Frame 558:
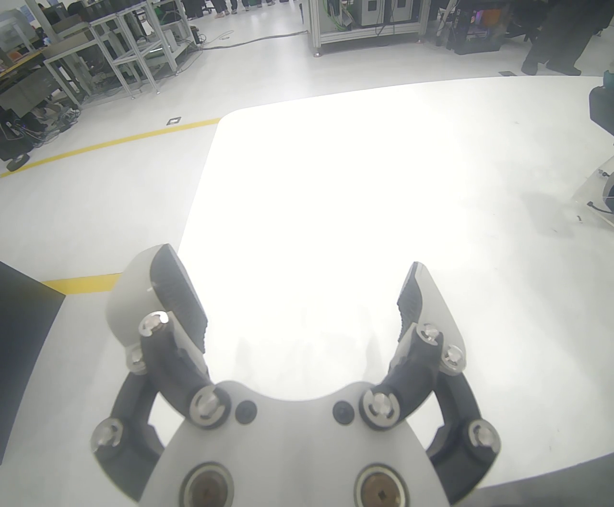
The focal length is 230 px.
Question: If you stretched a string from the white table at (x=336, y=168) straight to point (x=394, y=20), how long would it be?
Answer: 329.1 cm.

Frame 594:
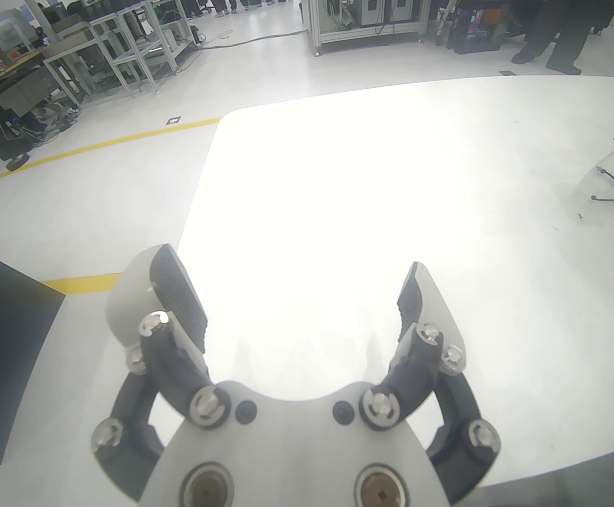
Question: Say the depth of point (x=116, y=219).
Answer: 146.5 cm.

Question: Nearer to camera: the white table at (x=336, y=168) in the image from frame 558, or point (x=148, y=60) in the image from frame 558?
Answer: The white table at (x=336, y=168) in the image from frame 558.

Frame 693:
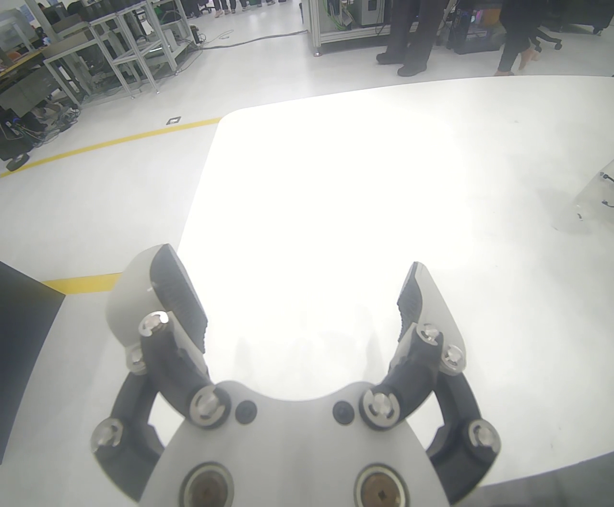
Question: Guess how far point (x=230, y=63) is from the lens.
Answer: 272.2 cm.

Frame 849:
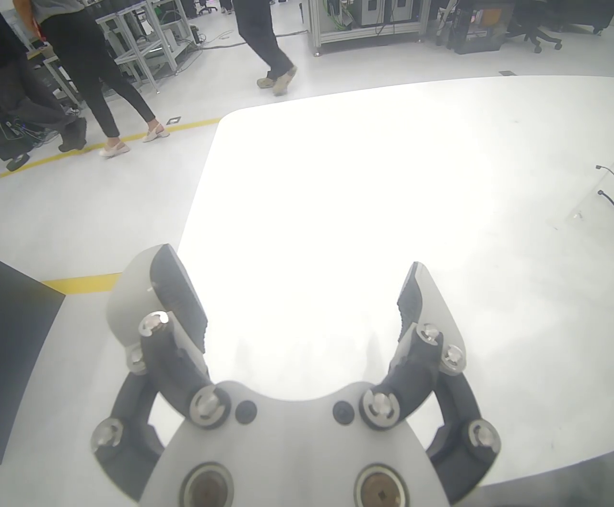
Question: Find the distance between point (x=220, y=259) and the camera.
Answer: 26.8 cm.

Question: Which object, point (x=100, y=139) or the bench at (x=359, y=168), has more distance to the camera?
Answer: Point (x=100, y=139).

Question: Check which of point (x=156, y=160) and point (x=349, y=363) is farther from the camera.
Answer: Point (x=156, y=160).

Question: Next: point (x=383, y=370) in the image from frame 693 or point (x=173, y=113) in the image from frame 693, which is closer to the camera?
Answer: Point (x=383, y=370) in the image from frame 693.

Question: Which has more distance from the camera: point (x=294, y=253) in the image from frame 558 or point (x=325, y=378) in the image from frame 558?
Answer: Point (x=294, y=253) in the image from frame 558.

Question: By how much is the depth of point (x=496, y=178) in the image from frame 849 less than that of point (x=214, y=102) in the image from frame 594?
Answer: 188.9 cm.

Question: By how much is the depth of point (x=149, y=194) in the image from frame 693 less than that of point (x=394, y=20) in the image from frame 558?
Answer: 76.0 cm.

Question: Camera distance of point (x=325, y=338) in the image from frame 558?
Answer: 20.5 cm.

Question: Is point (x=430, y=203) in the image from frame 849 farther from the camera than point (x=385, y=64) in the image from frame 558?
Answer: No.

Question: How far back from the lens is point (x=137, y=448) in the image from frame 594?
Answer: 5.9 cm.

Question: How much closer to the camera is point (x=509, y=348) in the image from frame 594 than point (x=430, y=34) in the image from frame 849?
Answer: 225.8 cm.

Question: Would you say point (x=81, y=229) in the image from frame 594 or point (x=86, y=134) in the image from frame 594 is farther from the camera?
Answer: Point (x=86, y=134) in the image from frame 594.

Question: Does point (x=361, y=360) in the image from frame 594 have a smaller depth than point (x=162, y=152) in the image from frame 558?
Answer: Yes.

